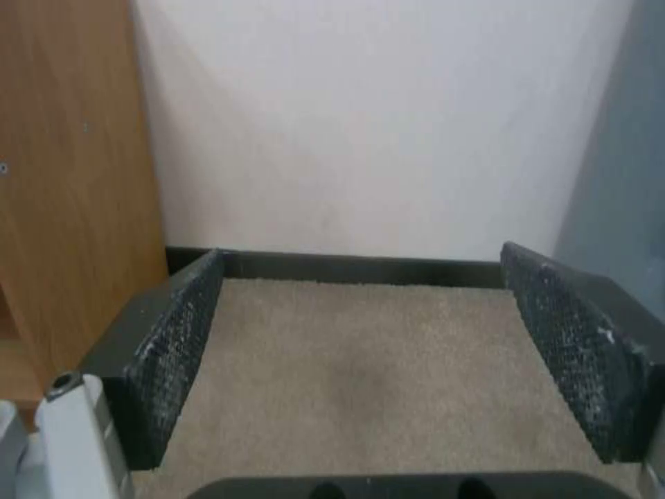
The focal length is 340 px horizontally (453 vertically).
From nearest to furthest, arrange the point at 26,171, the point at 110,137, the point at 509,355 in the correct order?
the point at 26,171 < the point at 110,137 < the point at 509,355

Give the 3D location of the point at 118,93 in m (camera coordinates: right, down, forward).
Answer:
(-0.339, -0.186, 0.529)

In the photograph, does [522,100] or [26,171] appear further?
[522,100]

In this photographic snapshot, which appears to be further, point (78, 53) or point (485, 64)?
point (485, 64)

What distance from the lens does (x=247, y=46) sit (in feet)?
1.921

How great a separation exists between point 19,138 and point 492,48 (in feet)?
2.261

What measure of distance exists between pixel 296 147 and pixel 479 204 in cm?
39.6

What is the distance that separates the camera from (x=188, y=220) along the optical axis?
28.06 inches

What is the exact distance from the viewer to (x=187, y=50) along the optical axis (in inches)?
23.02

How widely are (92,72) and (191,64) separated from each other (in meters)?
0.164

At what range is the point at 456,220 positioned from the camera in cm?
73.1

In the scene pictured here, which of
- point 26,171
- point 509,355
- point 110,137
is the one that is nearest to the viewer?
point 26,171

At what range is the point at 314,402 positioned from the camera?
0.559 metres

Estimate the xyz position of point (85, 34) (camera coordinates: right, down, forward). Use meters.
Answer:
(-0.335, -0.219, 0.452)

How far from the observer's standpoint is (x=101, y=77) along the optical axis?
1.594ft

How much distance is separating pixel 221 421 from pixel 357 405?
0.219 m

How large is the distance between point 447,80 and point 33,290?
2.167ft

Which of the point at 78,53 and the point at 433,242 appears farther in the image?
the point at 433,242

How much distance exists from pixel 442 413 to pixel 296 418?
24.4cm

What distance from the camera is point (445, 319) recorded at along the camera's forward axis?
2.354 feet

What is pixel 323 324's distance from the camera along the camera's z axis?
26.95 inches

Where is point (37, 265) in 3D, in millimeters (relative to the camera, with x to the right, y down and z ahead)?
(-348, 14, 393)

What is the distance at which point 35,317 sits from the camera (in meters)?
0.396
